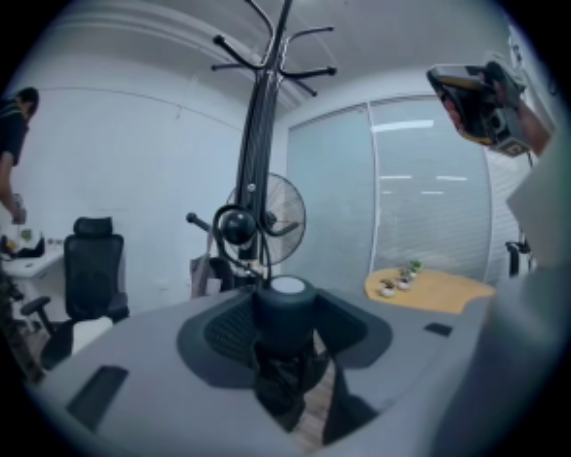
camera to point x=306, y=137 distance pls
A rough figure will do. 1.5 m
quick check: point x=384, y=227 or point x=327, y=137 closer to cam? Point x=384, y=227
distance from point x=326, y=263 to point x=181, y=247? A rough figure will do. 1.5 m
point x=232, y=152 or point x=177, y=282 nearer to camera Point x=177, y=282
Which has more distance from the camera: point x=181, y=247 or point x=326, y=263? Point x=326, y=263
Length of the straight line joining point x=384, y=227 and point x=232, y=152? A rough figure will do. 1.8 m
